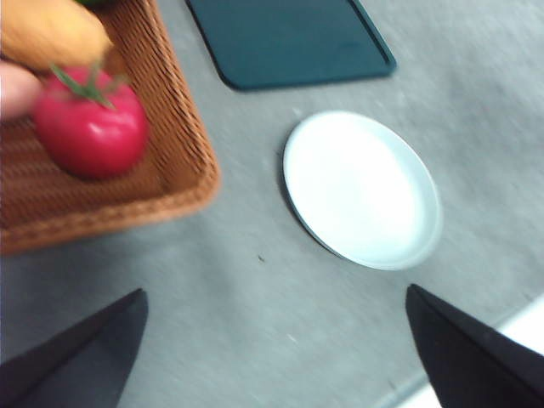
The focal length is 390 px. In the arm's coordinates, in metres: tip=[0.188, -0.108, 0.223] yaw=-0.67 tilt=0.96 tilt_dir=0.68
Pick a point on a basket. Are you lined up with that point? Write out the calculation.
Basket: pixel (183, 182)
Spot straight below the gripper: (196, 387)
Error right in the picture ≈ -0.034 m
Error up in the picture ≈ 0.147 m
Picture right, in the arm's axes = (cos(yaw), sin(yaw)) = (cos(-0.67), sin(-0.67)) = (0.784, -0.621)
Picture up, in the arm's axes = (-sin(yaw), cos(yaw)) = (0.621, 0.784)
Move = error right * picture right + error up * picture up = -0.034 * (0.784, -0.621) + 0.147 * (0.621, 0.784) = (0.065, 0.136) m
Target = tip + move = (0.188, -0.108) + (0.065, 0.136) = (0.253, 0.028) m
Length of the move = sqrt(0.065^2 + 0.136^2) = 0.151 m
Lined up (within 0.02 m)? 0.151 >= 0.02, so no
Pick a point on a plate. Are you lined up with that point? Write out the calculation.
Plate: pixel (361, 189)
Spot straight below the gripper: (196, 387)
Error right in the picture ≈ 0.159 m
Error up in the picture ≈ 0.204 m
Picture right, in the arm's axes = (cos(yaw), sin(yaw)) = (cos(-0.67), sin(-0.67)) = (0.784, -0.621)
Picture up, in the arm's axes = (-sin(yaw), cos(yaw)) = (0.621, 0.784)
Move = error right * picture right + error up * picture up = 0.159 * (0.784, -0.621) + 0.204 * (0.621, 0.784) = (0.251, 0.061) m
Target = tip + move = (0.188, -0.108) + (0.251, 0.061) = (0.439, -0.047) m
Length of the move = sqrt(0.251^2 + 0.061^2) = 0.258 m
Lined up (within 0.02 m)? 0.258 >= 0.02, so no
